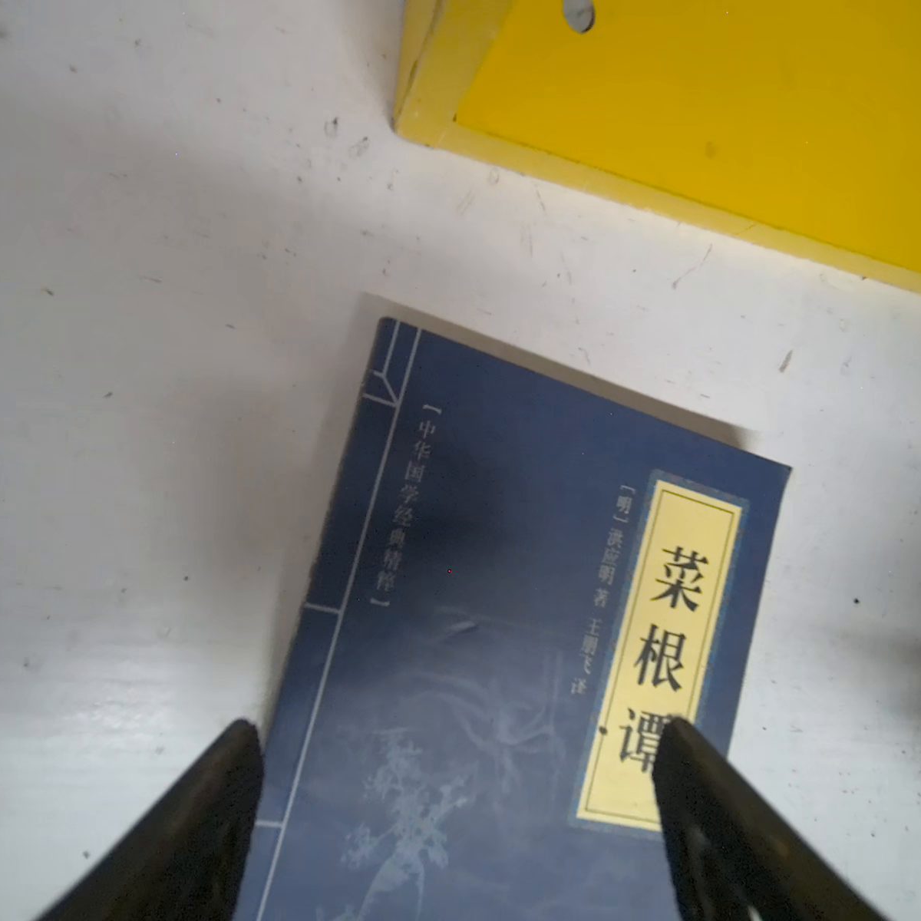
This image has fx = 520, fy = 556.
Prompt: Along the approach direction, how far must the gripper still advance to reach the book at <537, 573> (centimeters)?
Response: 5.1 cm

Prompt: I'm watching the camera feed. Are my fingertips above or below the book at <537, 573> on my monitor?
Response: below

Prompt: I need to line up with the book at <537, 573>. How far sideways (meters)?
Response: 0.024 m to the right

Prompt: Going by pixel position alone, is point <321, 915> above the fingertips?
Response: no

